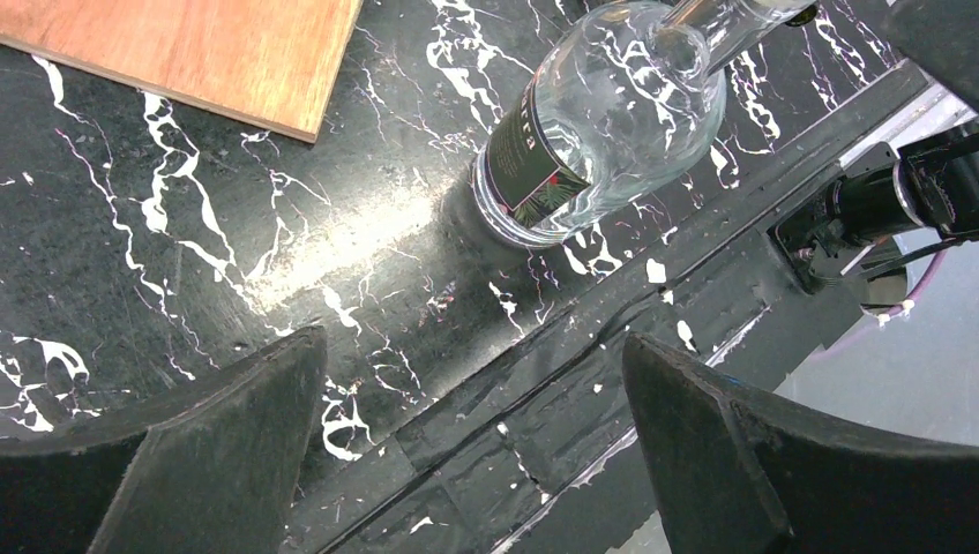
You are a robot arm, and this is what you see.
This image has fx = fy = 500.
Input: Can you confirm the jaws are lined up with the black label to within 3 centimetres?
Output: No.
Input: How far in front of the end effector tip, along its axis, is the wooden board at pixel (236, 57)? Tell me briefly.
Output: 22.0 centimetres ahead.
Input: How far forward along the tool axis does the black label sit relative to the gripper's fingertips? Tell me briefly.
Output: The black label: 13.5 centimetres.
Input: am i left of the wooden board
Output: No.
